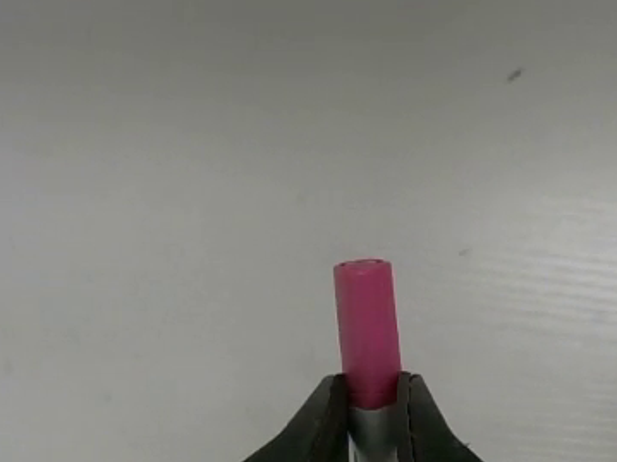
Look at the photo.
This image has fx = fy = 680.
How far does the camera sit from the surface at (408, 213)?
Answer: ~28.2 cm
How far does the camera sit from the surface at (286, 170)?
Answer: ~29.9 cm
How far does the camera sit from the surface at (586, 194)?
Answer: ~26.5 cm
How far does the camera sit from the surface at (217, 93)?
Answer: ~31.4 cm
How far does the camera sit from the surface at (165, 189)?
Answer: ~31.2 cm
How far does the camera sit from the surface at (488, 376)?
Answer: ~26.2 cm
